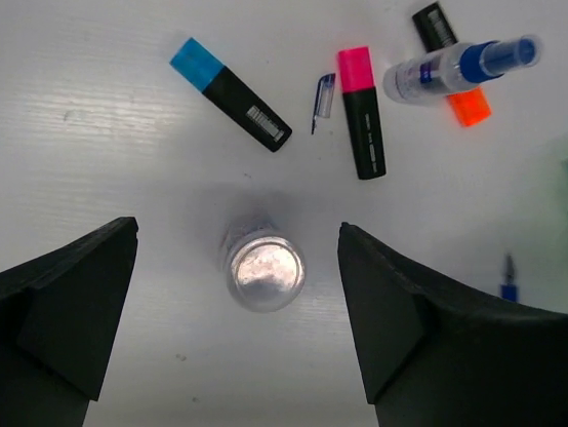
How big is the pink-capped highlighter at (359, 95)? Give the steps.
True span ≈ 10.3 cm
Edge pixels: (352, 49), (373, 178)
Span in pixels = √((373 - 352)² + (178 - 49)²) = 131 px
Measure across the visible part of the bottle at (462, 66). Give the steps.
True span ≈ 3.0 cm
Edge pixels: (455, 44), (471, 90)
Span in pixels = √((471 - 455)² + (90 - 44)²) = 49 px
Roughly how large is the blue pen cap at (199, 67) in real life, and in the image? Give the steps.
True span ≈ 3.2 cm
Edge pixels: (179, 49), (212, 78)
Span in pixels = √((212 - 179)² + (78 - 49)²) = 44 px
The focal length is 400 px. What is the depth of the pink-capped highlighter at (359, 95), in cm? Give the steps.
Depth = focal length × true span / span in pixels = 400 × 10.3 / 131 = 31.5 cm
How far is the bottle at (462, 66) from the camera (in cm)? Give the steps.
Depth = focal length × true span / span in pixels = 400 × 3.0 / 49 = 24.5 cm
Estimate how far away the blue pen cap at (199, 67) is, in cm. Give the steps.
Depth = focal length × true span / span in pixels = 400 × 3.2 / 44 = 29.1 cm
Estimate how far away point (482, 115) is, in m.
0.335
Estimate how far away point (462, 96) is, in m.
0.332
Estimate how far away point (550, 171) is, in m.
0.369
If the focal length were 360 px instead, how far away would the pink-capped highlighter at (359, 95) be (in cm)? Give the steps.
Depth = focal length × true span / span in pixels = 360 × 10.3 / 131 = 28.3 cm
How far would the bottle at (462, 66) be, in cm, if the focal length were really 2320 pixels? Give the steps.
Depth = focal length × true span / span in pixels = 2320 × 3.0 / 49 = 142.0 cm
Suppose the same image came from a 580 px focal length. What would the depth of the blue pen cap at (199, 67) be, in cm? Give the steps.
Depth = focal length × true span / span in pixels = 580 × 3.2 / 44 = 42.2 cm
